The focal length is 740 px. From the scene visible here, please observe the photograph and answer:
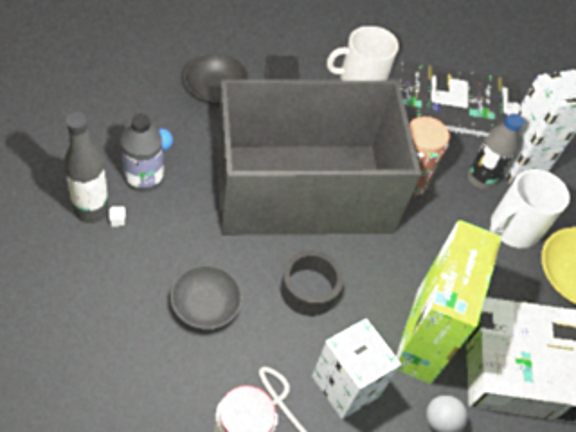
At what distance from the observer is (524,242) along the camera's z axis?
51.54 inches

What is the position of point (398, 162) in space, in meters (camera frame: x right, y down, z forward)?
(0.180, -0.087, 1.250)

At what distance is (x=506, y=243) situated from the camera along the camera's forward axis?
1324 millimetres

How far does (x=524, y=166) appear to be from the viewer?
136.5 cm

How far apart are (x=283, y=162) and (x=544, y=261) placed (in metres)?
0.474

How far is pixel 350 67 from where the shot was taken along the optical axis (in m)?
1.454

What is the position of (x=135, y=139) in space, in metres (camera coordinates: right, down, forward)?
(-0.251, -0.125, 1.192)

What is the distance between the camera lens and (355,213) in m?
1.240

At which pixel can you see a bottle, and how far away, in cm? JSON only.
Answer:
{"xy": [85, 173], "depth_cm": 112.3}

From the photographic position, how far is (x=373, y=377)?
1009 millimetres

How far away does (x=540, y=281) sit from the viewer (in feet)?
4.229

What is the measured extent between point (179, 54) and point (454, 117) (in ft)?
1.827

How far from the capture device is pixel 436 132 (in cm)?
126.7

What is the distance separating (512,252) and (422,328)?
35.0 cm

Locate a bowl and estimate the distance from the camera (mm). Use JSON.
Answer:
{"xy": [211, 72], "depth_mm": 1461}
